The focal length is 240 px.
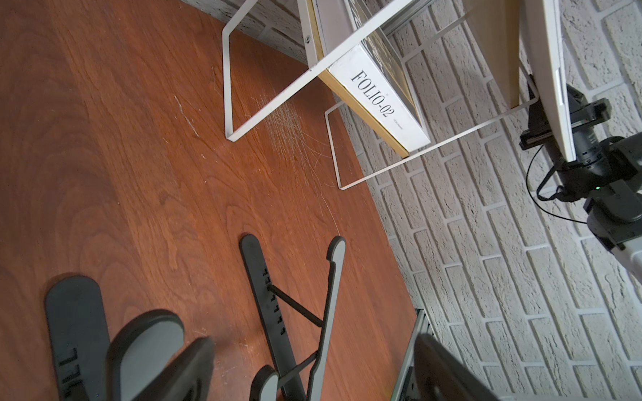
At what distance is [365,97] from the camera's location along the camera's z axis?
31.9cm

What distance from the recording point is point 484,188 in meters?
0.617

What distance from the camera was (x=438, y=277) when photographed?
70.5 cm

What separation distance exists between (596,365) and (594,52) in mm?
630

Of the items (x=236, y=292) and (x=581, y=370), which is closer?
(x=236, y=292)

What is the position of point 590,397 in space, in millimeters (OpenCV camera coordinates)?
(626, 429, 568)

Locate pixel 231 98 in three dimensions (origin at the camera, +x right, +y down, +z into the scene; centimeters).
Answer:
(-14.0, -14.8, 37.7)

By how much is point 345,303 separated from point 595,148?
1.537 ft

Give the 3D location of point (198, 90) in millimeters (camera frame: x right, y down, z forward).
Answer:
(-169, -142, 334)

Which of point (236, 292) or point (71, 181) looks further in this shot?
point (236, 292)

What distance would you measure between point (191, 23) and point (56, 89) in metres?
0.222

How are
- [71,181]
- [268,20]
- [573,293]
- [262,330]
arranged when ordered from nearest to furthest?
[71,181] → [262,330] → [268,20] → [573,293]

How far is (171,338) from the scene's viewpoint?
0.360 feet

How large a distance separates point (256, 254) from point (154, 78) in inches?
9.26

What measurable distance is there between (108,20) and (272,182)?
256mm

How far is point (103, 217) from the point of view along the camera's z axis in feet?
0.677

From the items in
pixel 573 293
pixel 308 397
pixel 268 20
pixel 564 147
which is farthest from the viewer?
pixel 573 293

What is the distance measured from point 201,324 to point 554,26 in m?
0.417

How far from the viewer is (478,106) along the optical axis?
612 mm

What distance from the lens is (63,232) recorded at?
0.184 meters

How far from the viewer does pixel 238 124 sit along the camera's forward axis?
0.371 m

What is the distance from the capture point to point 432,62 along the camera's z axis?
65.0cm

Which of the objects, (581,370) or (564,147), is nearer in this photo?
(564,147)
